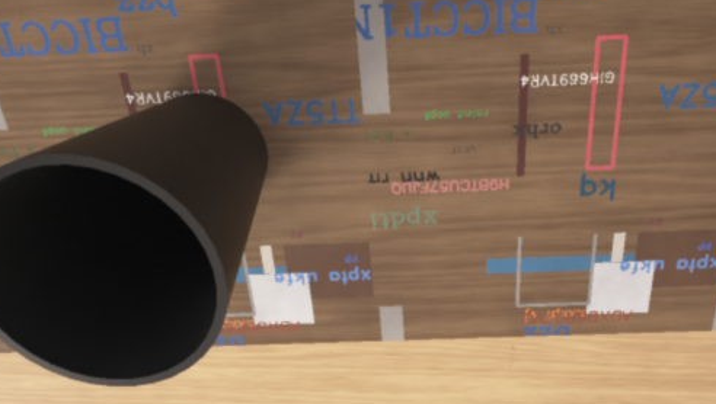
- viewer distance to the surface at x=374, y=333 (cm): 33
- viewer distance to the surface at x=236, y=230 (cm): 21
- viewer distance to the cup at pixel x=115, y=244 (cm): 26
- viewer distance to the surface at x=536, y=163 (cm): 28
